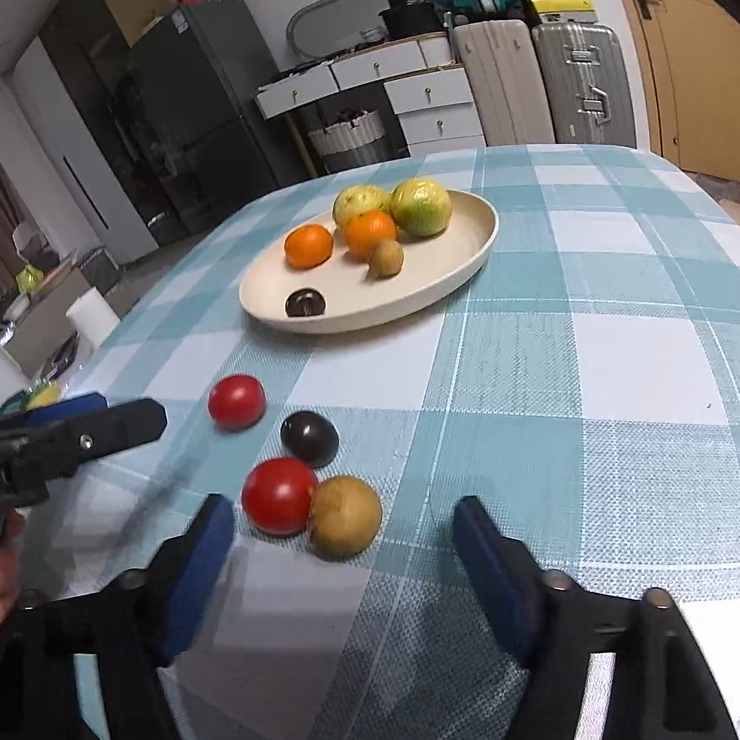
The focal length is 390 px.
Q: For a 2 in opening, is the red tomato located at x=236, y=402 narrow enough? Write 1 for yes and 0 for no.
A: 1
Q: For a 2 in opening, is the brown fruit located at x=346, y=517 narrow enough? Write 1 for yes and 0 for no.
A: 1
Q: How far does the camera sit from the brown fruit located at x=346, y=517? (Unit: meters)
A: About 0.125 m
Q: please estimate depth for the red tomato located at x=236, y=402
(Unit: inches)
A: About 7.7 in
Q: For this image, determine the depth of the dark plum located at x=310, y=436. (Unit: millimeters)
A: About 163 mm
